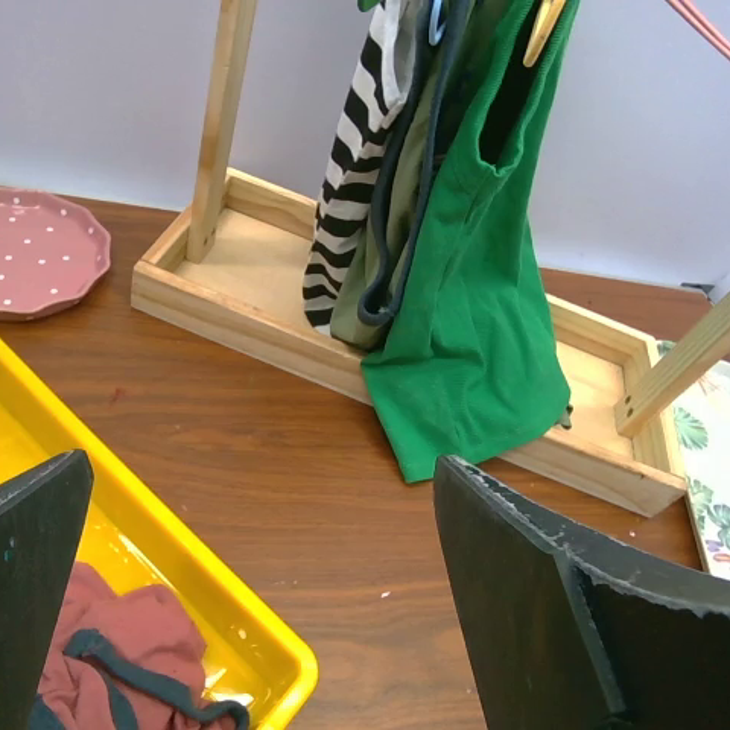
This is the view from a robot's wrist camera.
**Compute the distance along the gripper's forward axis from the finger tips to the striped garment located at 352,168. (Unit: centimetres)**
34

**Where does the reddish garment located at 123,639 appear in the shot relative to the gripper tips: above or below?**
below

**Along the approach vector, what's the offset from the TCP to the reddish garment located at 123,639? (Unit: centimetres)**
4

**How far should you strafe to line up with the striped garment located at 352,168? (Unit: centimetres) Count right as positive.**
6

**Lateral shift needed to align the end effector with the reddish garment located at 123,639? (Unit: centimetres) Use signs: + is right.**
-10

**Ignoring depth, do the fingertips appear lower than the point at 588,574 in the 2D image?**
no

